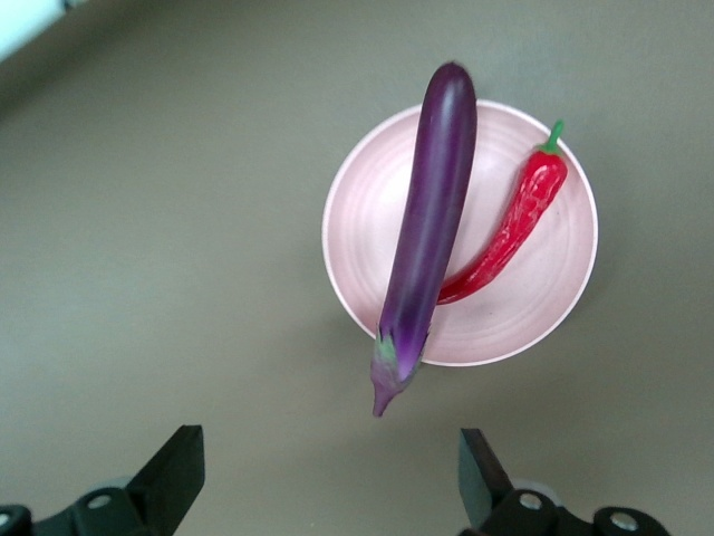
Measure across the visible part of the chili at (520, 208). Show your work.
Real size ≈ 12.5 cm
Edge pixels: (460, 299), (558, 153)
Apparent size = √((558 - 460)² + (299 - 153)²) = 176 px
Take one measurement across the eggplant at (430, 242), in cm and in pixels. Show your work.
Real size ≈ 3.6 cm
Edge pixels: (398, 236), (451, 246)
Apparent size = √((451 - 398)² + (246 - 236)²) = 54 px
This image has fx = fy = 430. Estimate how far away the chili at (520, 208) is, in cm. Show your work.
Depth = focal length · real size / apparent size = 430 · 12.5 / 176 = 30.5 cm
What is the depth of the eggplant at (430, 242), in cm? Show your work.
Depth = focal length · real size / apparent size = 430 · 3.6 / 54 = 28.7 cm
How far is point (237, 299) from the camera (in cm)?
39.0
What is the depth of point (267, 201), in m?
0.364
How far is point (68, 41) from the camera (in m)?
0.366
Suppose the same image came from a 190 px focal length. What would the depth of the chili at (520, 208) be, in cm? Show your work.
Depth = focal length · real size / apparent size = 190 · 12.5 / 176 = 13.5 cm
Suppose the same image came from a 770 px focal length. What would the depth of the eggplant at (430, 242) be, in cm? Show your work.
Depth = focal length · real size / apparent size = 770 · 3.6 / 54 = 51.3 cm
